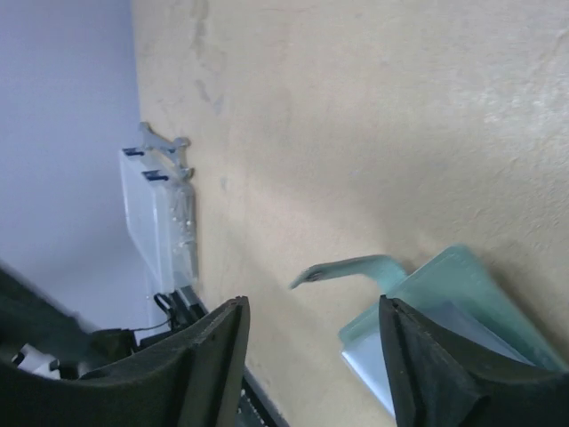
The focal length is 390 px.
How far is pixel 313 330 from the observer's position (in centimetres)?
27.0

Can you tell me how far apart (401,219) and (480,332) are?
0.212 feet

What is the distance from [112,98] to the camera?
2.069ft

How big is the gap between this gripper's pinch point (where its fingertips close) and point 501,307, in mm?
68

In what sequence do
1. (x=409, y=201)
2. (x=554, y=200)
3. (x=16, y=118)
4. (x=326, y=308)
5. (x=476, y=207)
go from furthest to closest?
(x=16, y=118) → (x=326, y=308) → (x=409, y=201) → (x=476, y=207) → (x=554, y=200)

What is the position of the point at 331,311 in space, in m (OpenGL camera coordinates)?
(0.030, -0.063, -0.246)

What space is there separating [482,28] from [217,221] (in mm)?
312

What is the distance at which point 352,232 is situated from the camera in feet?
0.709

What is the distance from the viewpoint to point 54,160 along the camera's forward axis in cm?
62.6

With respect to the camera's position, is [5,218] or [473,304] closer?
[473,304]

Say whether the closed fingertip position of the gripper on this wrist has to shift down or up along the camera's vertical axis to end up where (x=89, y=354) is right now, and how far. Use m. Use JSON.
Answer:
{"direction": "down", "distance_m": 0.027}

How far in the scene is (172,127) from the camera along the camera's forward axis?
0.492 meters

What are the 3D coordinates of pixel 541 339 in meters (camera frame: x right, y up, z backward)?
(0.090, -0.044, -0.125)

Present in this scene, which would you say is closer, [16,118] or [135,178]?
[135,178]

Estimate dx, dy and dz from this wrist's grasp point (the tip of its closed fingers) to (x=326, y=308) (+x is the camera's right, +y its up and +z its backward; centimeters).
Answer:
(1.7, -2.4, -10.5)

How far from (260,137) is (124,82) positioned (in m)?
0.435

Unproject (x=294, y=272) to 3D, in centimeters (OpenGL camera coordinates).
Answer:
(0.8, -4.3, -27.9)

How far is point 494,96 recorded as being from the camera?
5.24 inches

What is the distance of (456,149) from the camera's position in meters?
0.150

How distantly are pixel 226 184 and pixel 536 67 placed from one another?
0.933 ft

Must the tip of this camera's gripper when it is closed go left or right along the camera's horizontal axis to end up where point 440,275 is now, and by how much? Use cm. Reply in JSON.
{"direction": "right", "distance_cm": 4.9}

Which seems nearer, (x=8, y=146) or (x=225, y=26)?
(x=225, y=26)

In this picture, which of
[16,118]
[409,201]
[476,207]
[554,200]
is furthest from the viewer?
[16,118]

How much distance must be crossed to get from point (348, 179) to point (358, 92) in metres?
0.046

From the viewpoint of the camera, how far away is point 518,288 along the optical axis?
0.135 metres

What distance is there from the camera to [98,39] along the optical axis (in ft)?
1.949

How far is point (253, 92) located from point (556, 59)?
0.213 m
